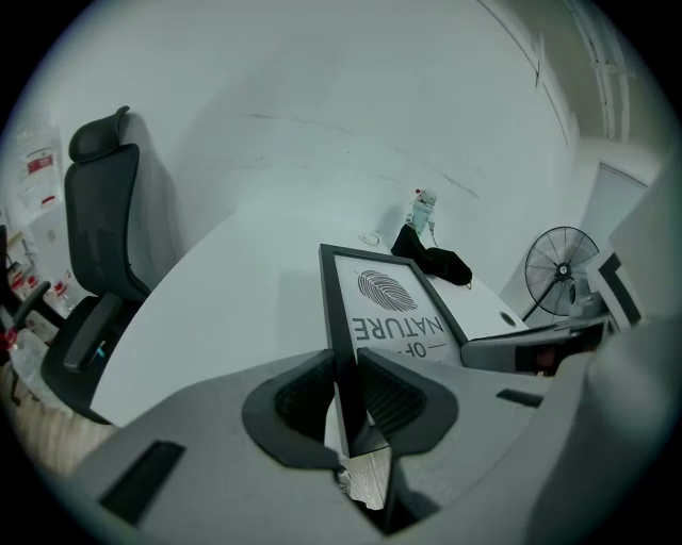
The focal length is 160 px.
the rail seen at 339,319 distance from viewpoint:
13.3 cm.
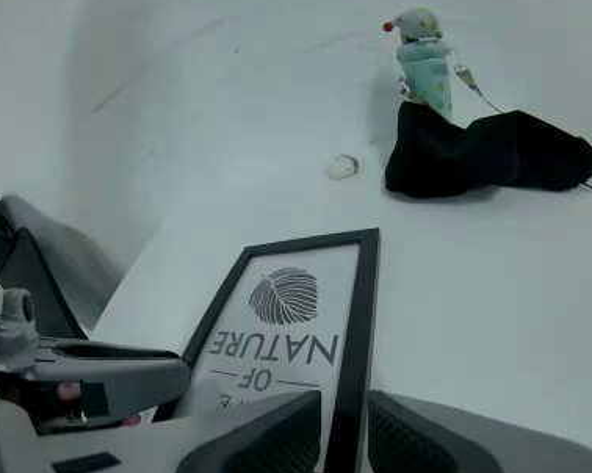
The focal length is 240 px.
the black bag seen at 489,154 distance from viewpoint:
18.9 cm.
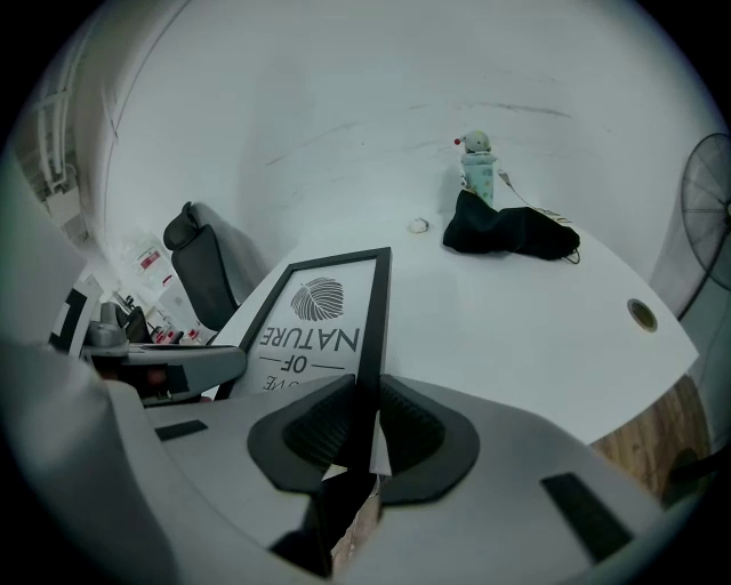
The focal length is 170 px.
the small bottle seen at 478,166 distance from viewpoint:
31.1 cm.
